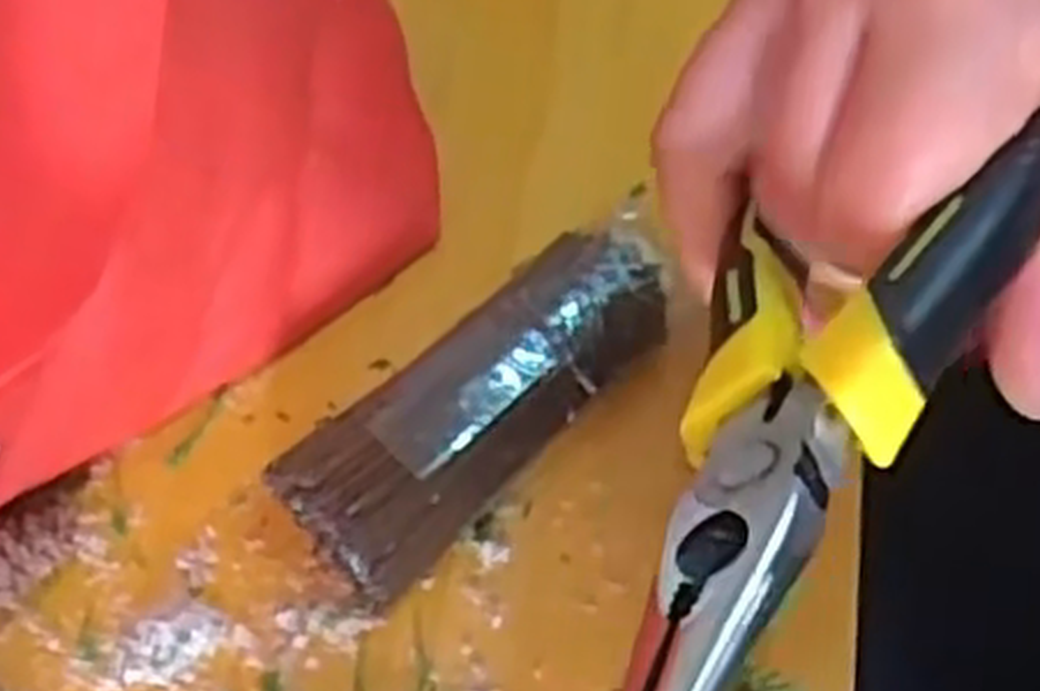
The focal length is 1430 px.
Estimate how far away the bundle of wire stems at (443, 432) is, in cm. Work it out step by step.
Edges: (312, 545), (662, 255)
Real size ≈ 11.1 cm
Size in the image = √((662 - 312)² + (545 - 255)²) = 455 px
Depth = focal length × real size / size in the image = 1430 × 11.1 / 455 = 34.9 cm
